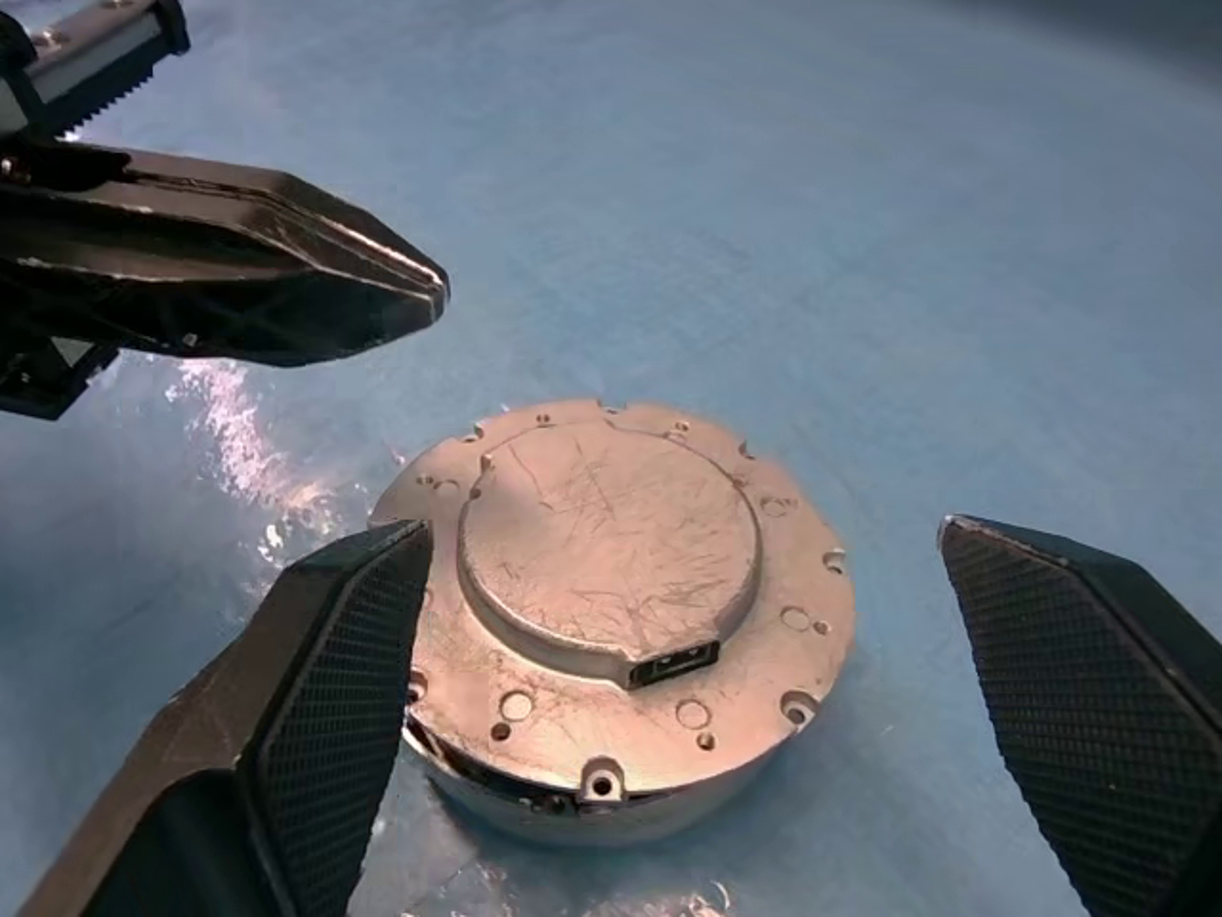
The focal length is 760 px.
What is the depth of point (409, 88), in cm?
39.7
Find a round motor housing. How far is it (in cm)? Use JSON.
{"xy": [638, 612], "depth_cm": 13.1}
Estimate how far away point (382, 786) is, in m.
0.082
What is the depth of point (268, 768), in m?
0.060
